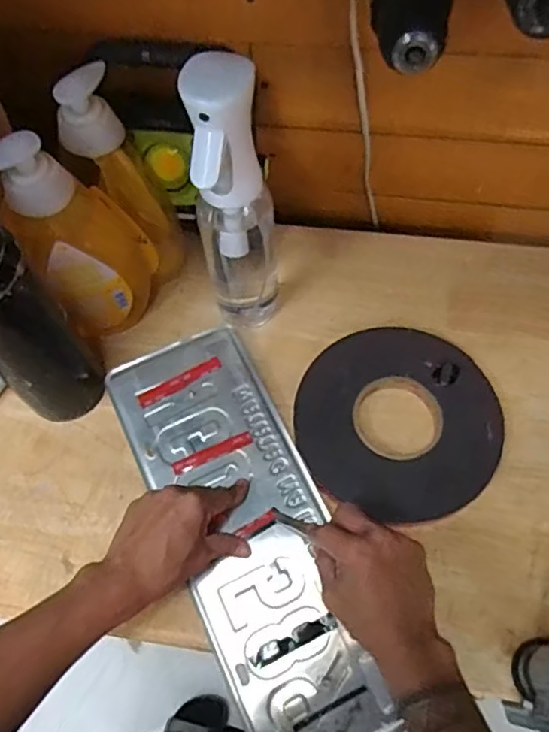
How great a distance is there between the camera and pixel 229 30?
543mm

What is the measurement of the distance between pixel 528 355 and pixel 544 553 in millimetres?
196

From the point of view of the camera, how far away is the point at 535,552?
0.509 meters

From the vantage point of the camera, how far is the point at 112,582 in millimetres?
420

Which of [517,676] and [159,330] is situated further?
[159,330]

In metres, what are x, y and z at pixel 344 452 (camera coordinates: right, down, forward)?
(0.066, 0.082, 0.549)

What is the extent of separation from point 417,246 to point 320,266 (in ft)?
0.364

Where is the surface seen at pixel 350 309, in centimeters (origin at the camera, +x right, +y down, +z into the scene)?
(8.2, -6.1, 62.7)

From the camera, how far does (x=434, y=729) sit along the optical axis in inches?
14.24

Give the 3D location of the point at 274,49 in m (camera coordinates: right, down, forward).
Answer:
(0.000, -0.299, 0.553)

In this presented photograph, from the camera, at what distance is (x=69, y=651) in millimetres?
389

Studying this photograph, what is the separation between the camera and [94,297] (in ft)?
1.845

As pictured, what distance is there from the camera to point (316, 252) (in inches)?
25.93

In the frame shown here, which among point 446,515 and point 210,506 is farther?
point 446,515

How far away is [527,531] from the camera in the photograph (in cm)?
51.8

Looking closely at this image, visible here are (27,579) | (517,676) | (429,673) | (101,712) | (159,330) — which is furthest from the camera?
(101,712)

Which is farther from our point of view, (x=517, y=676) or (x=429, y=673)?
(x=517, y=676)

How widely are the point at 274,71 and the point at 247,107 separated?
197mm

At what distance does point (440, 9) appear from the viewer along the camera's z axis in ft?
1.164

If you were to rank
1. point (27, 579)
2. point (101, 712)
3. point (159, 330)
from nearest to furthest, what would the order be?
1. point (27, 579)
2. point (159, 330)
3. point (101, 712)

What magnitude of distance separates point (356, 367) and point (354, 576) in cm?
21.4

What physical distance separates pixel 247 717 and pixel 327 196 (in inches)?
21.02

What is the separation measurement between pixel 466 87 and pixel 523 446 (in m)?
0.346
